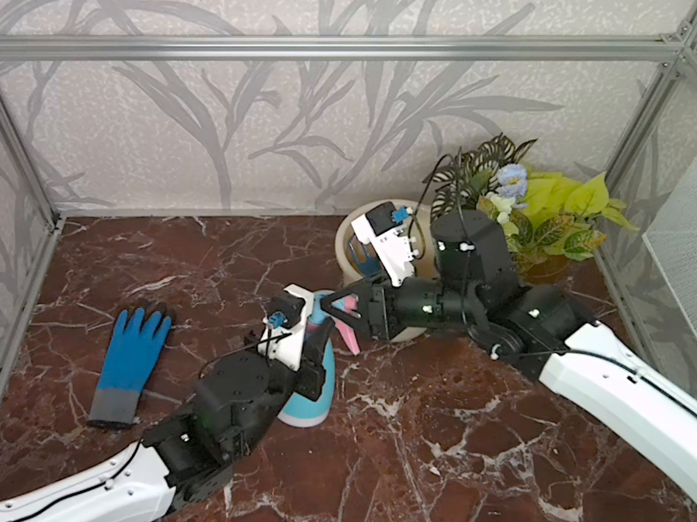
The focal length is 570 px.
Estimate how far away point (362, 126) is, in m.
1.11
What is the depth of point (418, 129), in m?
1.12
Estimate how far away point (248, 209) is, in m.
1.27
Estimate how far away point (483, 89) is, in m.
1.05
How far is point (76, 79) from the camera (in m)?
1.03
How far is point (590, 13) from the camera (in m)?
0.94
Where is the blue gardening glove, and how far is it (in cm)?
(136, 343), 100.9 cm
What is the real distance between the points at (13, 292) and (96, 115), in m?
0.39
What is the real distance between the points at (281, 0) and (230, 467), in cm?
72.1
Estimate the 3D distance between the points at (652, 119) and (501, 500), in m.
0.74
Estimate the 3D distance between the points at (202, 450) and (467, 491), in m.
0.48
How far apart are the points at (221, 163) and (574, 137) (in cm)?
71.1
